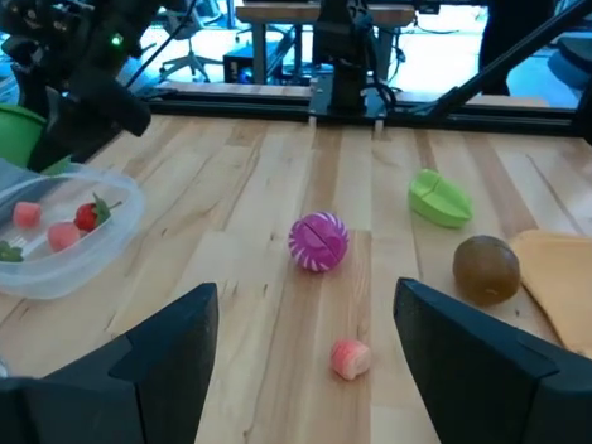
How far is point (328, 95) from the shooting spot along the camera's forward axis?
2.420 feet

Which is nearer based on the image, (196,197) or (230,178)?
(196,197)

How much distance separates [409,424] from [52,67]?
402mm

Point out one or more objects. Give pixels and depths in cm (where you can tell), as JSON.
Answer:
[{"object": "clear tupperware", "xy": [37, 236]}, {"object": "green ribbed toy vegetable", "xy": [17, 133], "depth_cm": 32.8}]

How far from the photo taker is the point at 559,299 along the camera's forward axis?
0.354 m

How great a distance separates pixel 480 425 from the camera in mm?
72

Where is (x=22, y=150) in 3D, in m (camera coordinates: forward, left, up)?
(0.334, 0.236, 0.062)

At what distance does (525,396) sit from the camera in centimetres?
6.1

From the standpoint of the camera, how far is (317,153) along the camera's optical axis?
59.9cm

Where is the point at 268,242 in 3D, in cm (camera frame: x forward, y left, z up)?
(42.5, 3.0, -2.2)

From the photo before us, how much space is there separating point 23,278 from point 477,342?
0.350 m

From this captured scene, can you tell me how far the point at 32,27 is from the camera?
0.298 metres

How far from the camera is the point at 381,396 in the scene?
0.942ft

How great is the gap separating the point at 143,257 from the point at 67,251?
0.082 m

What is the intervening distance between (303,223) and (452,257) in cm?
15.4

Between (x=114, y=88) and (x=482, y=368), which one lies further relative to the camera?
(x=114, y=88)

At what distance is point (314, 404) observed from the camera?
0.920 ft
